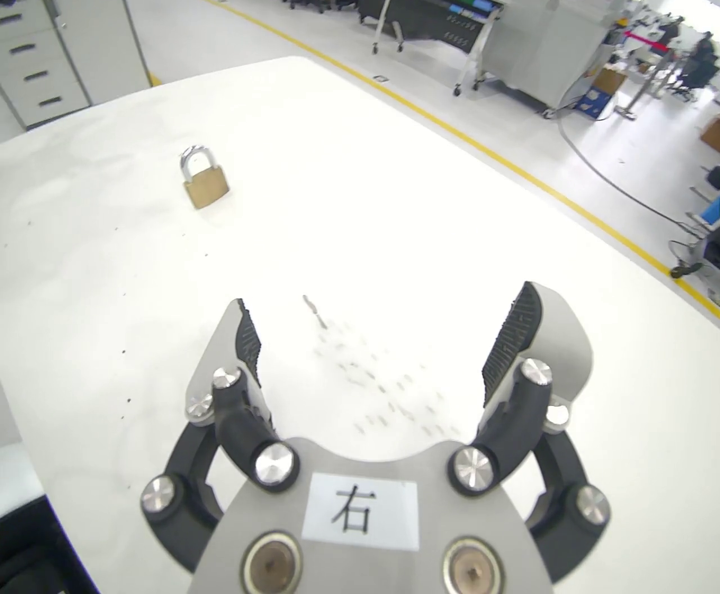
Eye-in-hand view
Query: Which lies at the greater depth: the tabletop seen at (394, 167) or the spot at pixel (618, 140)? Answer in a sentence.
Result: Of the tabletop seen at (394, 167) and the spot at pixel (618, 140), the more remote from the camera is the spot at pixel (618, 140).
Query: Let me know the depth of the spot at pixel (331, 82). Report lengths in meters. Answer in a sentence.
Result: The spot at pixel (331, 82) appears at a camera distance of 0.50 m.
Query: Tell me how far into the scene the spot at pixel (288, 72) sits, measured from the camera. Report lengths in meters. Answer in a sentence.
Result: The spot at pixel (288, 72) is at a depth of 0.50 m.
